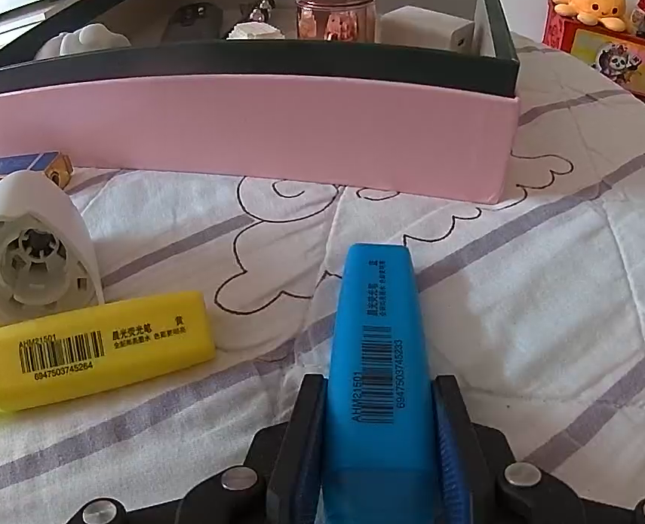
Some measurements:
<question>Can you tell me whether point (600, 439) or point (382, 130) is closer to the camera? Reply in plain English.</question>
<answer>Of point (600, 439) and point (382, 130), the shallower in depth is point (600, 439).</answer>
<question>Guess how far point (487, 62) is from the lens. [meters] Roughly is fine. Reply in plain English.</question>
<answer>The camera is separated from point (487, 62) by 0.14 m.</answer>
<question>How far off is point (45, 142) from point (600, 439), in meters? Roughly is fine. Reply in plain English.</question>
<answer>As the crow flies, point (600, 439) to point (45, 142) is 0.26 m.</answer>
<question>Is point (619, 404) more remote from the camera than point (220, 327)? Reply YES or NO.</question>
<answer>NO.</answer>
<question>From the camera, how far is point (45, 142), in meters? Roughly is fine. Reply in plain English.</question>
<answer>From where the picture was taken, point (45, 142) is about 0.20 m away.</answer>
<question>What distance separates point (212, 7) from point (619, 404), in meters? Roughly is fine. Reply in plain English.</question>
<answer>The straight-line distance between point (212, 7) and point (619, 404) is 0.37 m.</answer>
<question>How far away from the viewer does point (212, 7) sit, in meters? Roughly is fine. Reply in plain English.</question>
<answer>Seen from the camera, point (212, 7) lies at a depth of 0.32 m.</answer>
<question>Point (487, 62) and point (220, 327): distance, in meters? Roughly is fine. Reply in plain English.</question>
<answer>The segment joining point (487, 62) and point (220, 327) has a length of 0.12 m.</answer>
